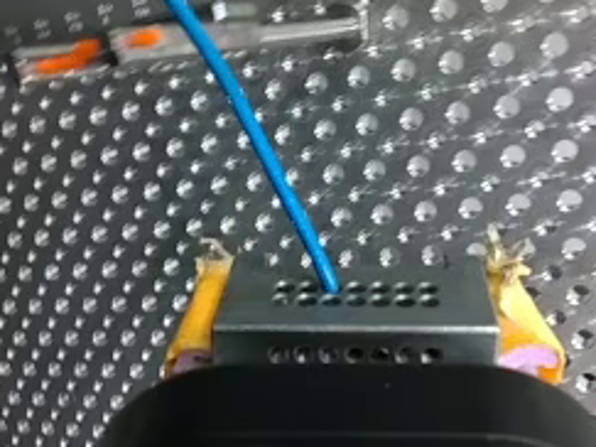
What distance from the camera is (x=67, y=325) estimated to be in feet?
1.41

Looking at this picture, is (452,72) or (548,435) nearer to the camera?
(548,435)

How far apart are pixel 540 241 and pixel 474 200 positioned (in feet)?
0.11

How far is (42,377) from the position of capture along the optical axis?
451mm

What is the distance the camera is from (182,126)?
357mm

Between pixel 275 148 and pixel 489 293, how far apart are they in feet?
0.76

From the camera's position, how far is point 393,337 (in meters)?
0.11

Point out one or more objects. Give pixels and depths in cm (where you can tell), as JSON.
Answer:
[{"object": "connector", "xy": [356, 337], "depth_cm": 11.0}, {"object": "blue cable", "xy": [241, 114]}]

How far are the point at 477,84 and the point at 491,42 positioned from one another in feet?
0.06

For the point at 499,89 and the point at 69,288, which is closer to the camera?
the point at 499,89

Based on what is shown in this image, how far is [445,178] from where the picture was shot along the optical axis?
0.31 meters

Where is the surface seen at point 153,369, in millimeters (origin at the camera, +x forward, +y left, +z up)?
(411, 80, -81)

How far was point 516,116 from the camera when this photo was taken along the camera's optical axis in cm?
28.8

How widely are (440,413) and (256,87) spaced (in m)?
0.27

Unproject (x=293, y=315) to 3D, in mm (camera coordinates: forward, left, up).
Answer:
(113, 1, -14)

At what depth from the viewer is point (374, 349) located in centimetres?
11.0

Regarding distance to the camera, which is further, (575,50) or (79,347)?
(79,347)

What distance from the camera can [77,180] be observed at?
0.39 meters
